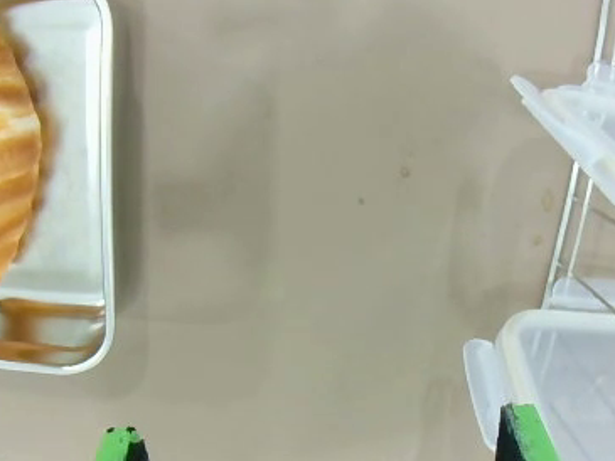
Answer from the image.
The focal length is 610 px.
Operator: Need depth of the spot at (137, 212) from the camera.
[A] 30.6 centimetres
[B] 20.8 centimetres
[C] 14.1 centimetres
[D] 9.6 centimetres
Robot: [A]
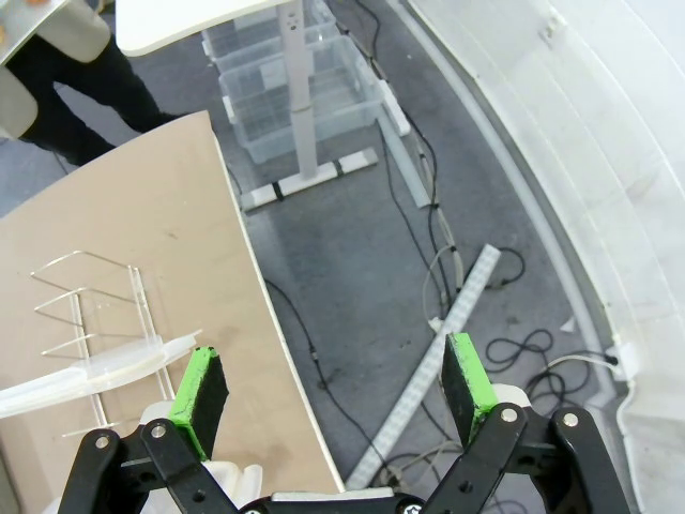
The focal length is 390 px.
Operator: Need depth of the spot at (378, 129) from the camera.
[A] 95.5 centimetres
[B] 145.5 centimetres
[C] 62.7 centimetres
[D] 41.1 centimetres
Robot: [B]
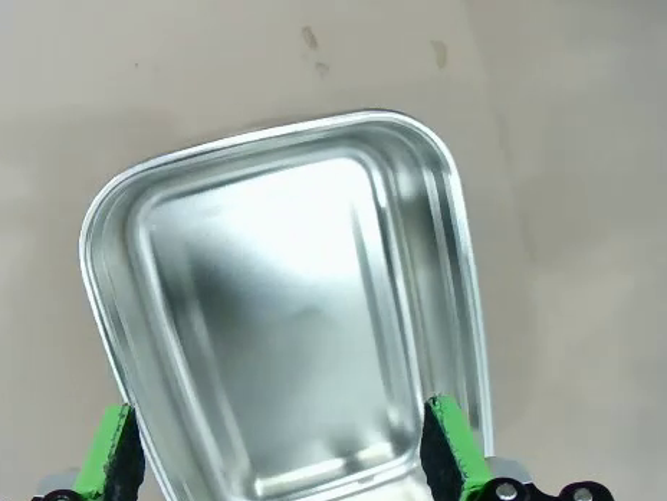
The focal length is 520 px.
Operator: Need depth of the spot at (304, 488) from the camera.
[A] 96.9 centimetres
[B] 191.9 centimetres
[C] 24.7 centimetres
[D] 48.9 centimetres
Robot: [C]
